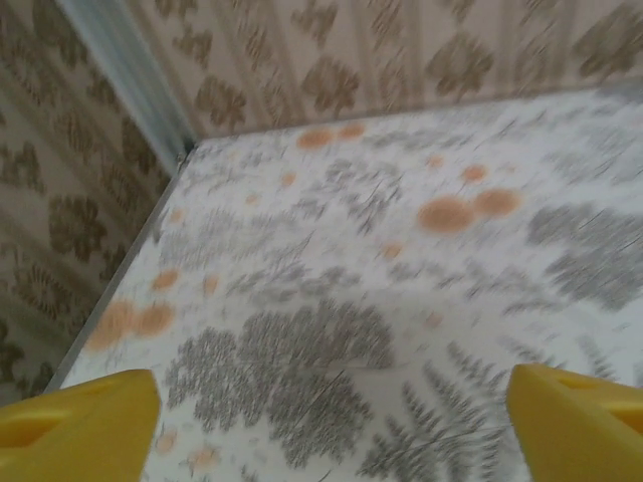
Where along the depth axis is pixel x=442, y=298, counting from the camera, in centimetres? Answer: 26.0 cm.
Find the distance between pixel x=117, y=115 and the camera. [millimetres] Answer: 448 mm.
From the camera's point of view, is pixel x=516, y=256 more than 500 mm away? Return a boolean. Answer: False
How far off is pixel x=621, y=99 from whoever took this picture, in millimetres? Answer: 354 mm.
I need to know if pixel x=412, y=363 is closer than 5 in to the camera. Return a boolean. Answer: False
